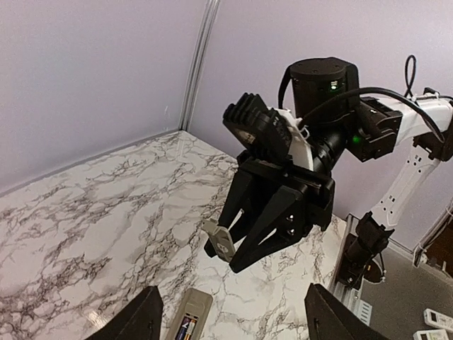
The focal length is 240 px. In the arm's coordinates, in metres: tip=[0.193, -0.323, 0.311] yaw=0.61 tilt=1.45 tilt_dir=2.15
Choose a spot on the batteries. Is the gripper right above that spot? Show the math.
Batteries: pixel (185, 327)
Going straight down, the gripper lands: below the picture
Gap right in the picture ≈ 0.002 m
Gap up in the picture ≈ 0.095 m
Picture right, in the arm's axes = (cos(yaw), sin(yaw)) = (cos(0.61), sin(0.61)) = (0.820, 0.573)
Picture up, in the arm's axes = (-sin(yaw), cos(yaw)) = (-0.573, 0.820)
Move = gap right · picture right + gap up · picture up = 0.002 · (0.820, 0.573) + 0.095 · (-0.573, 0.820) = (-0.053, 0.079) m
New position = tip + move = (0.193, -0.323) + (-0.053, 0.079) = (0.140, -0.244) m
Length of the move = √((-0.053)² + 0.079²) = 0.095 m
Lined up (within 0.02 m)? 0.095 ≥ 0.02, so no
